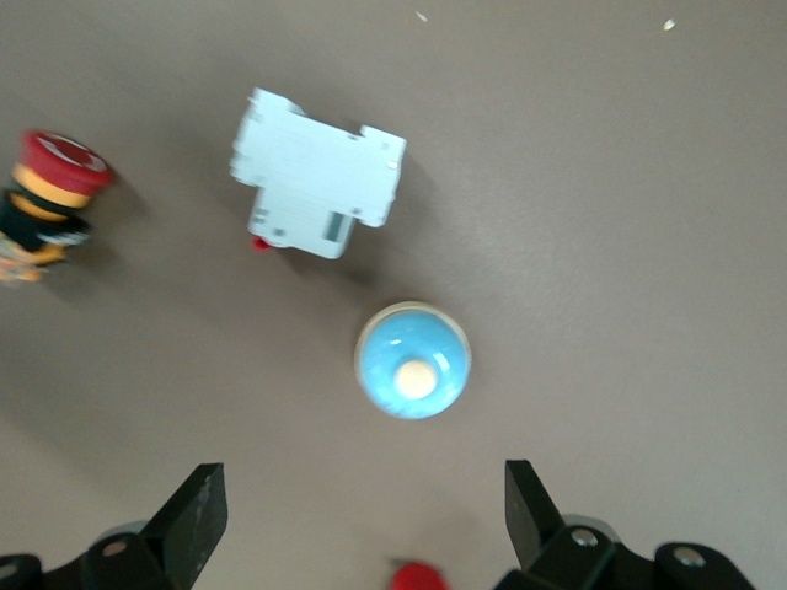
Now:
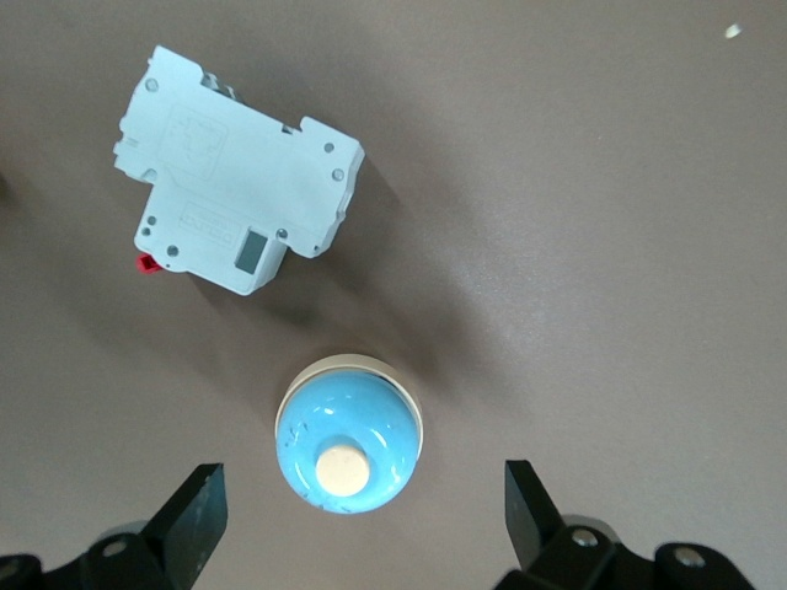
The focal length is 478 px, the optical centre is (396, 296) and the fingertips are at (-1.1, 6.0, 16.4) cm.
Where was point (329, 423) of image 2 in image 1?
[402, 347]
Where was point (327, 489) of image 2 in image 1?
[405, 394]
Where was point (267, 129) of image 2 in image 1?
[339, 138]
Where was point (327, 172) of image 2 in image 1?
[384, 164]
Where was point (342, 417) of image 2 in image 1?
[411, 342]
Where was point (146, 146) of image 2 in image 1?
[257, 160]
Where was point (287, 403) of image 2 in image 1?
[366, 339]
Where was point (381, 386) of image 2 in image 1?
[437, 321]
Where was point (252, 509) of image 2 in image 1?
[342, 428]
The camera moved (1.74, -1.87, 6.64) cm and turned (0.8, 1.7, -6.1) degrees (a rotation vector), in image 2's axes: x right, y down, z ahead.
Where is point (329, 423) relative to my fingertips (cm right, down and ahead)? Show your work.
In image 1: (402, 347)
Lens distortion: small
With the camera's turn undone = (402, 347) rotated by (-0.8, -1.7, 6.1) degrees = (382, 353)
Shift in y = 353 - 423 = -70 px
Pixels from centre = 353 - 296 = 57 px
Depth = (focal length * move down - pixels from centre * move ahead) / shift = (478 * (-1.87) - 57 * 6.64) / (-70) = (-893.86 - 378.48) / (-70) = -1272.34 / (-70) = 18.2 cm
Right of the camera = (x - centre x) * depth / focal length = (329 - 396) * 18.2 / 478 = -2.6 cm
Down from the camera = (y - centre y) * depth / focal length = (423 - 296) * 18.2 / 478 = 4.8 cm
From the fingertips = (right, down, depth) - fingertips = (-2.6, 4.8, 18.2) - (-1.1, 6.0, 16.4) = (-1.5, -1.2, 1.8) cm
If I closed now, would that point be between the fingertips? no
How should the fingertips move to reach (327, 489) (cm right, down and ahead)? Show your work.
In image 1: (405, 394)
Lens distortion: small
With the camera's turn undone = (405, 394) rotated by (-0.8, -1.7, 6.1) degrees = (380, 401)
Shift in y = 401 - 489 = -88 px
Pixels from centre = 401 - 296 = 105 px
Depth = (focal length * move down - pixels from centre * move ahead) / shift = (478 * (-1.87) - 105 * 6.64) / (-88) = (-893.86 - 697.2) / (-88) = -1591.06 / (-88) = 18.1 cm
Right of the camera = (x - centre x) * depth / focal length = (327 - 396) * 18.1 / 478 = -2.6 cm
Down from the camera = (y - centre y) * depth / focal length = (489 - 296) * 18.1 / 478 = 7.3 cm
From the fingertips = (right, down, depth) - fingertips = (-2.6, 7.3, 18.1) - (-1.1, 6.0, 16.4) = (-1.5, 1.3, 1.7) cm
If I closed now, would that point be between the fingertips? no
